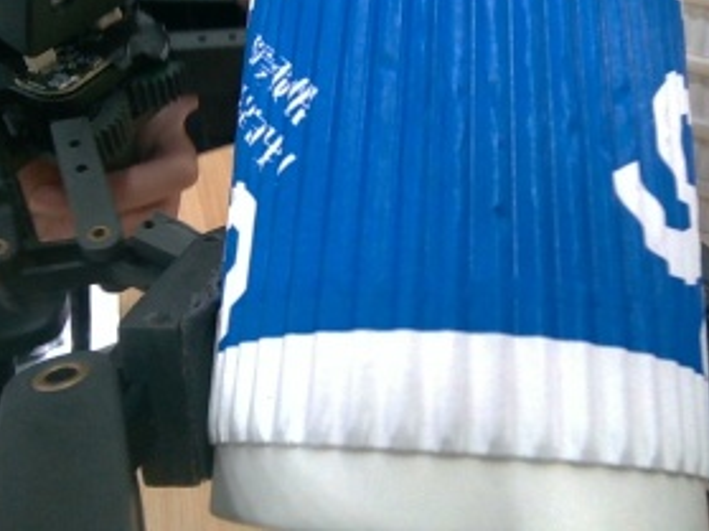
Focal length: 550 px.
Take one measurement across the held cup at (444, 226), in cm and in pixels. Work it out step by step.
True size ≈ 5.5 cm
Endpoints: (227, 226), (697, 226)
Apparent size = 697 - 227 = 470 px
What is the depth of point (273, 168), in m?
0.063
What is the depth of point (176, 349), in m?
0.066
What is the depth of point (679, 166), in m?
0.062
